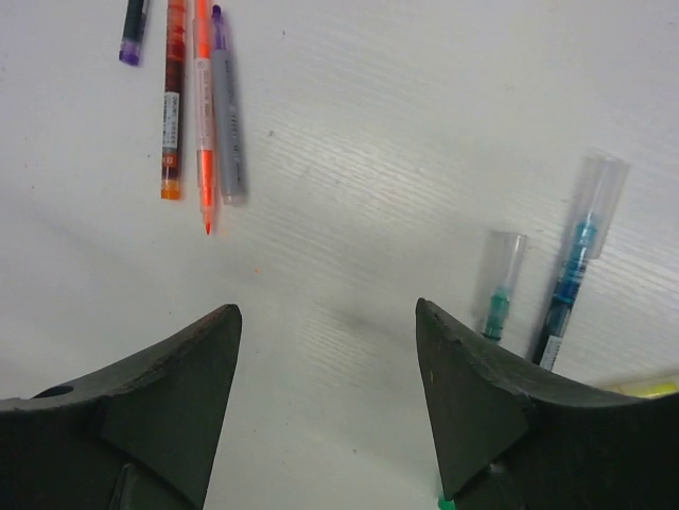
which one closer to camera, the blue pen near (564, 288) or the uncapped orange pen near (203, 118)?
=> blue pen
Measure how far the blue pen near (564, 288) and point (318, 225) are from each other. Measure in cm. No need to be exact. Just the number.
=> 12
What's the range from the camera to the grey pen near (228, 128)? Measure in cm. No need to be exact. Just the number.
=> 22
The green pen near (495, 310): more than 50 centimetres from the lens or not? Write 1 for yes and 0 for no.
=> 0
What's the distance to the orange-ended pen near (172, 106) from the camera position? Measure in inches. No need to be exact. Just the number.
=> 9
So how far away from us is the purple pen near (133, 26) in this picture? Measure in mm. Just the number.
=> 232
